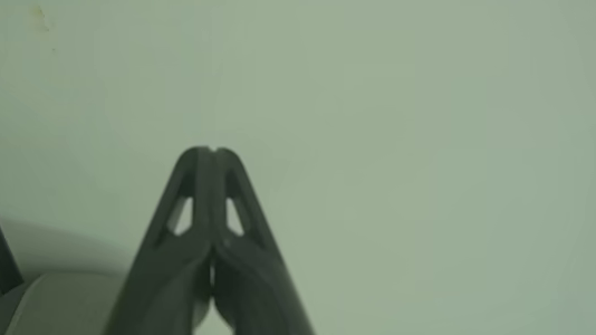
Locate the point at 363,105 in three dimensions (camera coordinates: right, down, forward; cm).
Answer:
(7.1, -6.8, 61.2)

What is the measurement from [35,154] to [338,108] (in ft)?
1.22

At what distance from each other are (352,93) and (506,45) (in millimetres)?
155

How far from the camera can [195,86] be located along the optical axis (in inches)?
23.52

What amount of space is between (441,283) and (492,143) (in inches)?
8.50

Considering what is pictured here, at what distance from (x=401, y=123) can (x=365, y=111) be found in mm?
40

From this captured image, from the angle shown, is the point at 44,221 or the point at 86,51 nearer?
the point at 86,51

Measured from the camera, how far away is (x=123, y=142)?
2.065ft

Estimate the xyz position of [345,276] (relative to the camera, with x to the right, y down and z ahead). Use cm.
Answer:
(6.2, 14.7, 75.0)

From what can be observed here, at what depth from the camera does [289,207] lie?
68.5 cm

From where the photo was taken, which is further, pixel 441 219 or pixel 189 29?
pixel 441 219

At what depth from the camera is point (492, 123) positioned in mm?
610

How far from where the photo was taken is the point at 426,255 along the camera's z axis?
28.23 inches

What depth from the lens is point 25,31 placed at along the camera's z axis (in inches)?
21.27

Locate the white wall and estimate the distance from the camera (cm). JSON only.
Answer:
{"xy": [491, 56], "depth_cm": 56.8}

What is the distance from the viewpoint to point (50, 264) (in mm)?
728

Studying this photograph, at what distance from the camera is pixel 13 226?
68.6 cm
